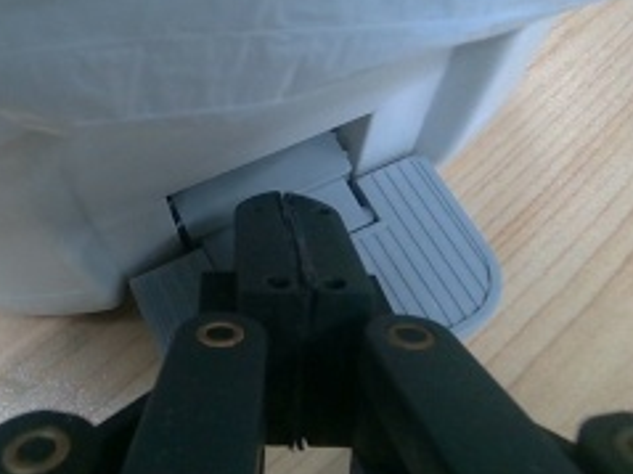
### depth from camera for the grey pedal seen at [422, 258]
Options: 10.1 cm | 16.7 cm
10.1 cm

### Is it the case that the spot at [419, 332] is closer to the camera than the spot at [369, 149]?
Options: Yes | No
Yes

### Report the point-to-point distance between the spot at [385, 390] and the grey pedal seen at [422, 258].
Options: 3.7 cm | 2.4 cm | 5.7 cm
3.7 cm

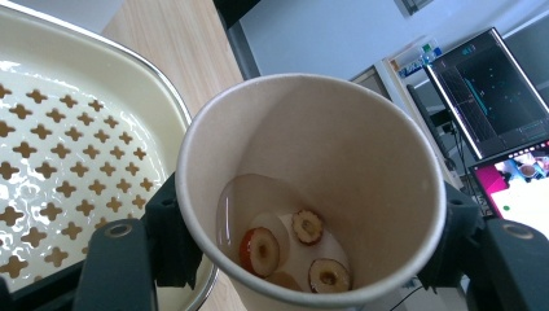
### depth from camera for the spot at [33, 143]
Options: 12.1 cm | 1.2 cm | 2.6 cm | 5.6 cm
12.1 cm

### Is it the case that the spot at [496, 43] is closer to the camera than the tilted paper cup seen at [311, 188]?
Options: No | Yes
No

### Report the point-to-point distance between the spot at [290, 30] and the tilted paper cup seen at [311, 188].
Options: 270.3 cm | 97.4 cm | 162.3 cm | 58.5 cm
162.3 cm

